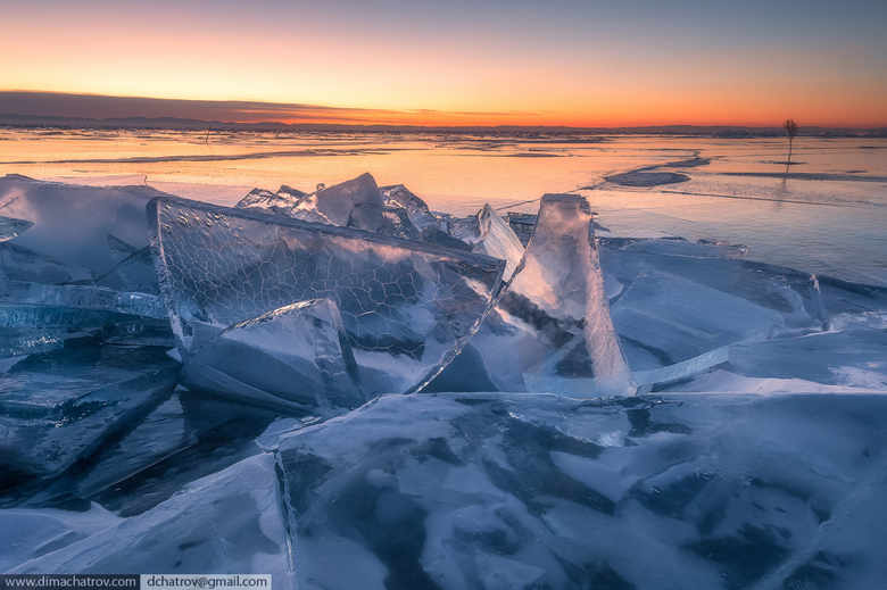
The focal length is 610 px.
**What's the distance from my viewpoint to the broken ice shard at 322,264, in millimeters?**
Around 1746 millimeters.

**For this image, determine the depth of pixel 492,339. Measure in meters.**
Around 1.650 meters.

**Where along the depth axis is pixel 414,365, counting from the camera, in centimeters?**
Around 159.4 centimeters.

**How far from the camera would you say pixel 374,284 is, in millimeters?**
Around 1693 millimeters.

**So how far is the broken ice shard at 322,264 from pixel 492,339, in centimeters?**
Around 53.6 centimeters.

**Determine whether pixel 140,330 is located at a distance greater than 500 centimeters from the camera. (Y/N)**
N.

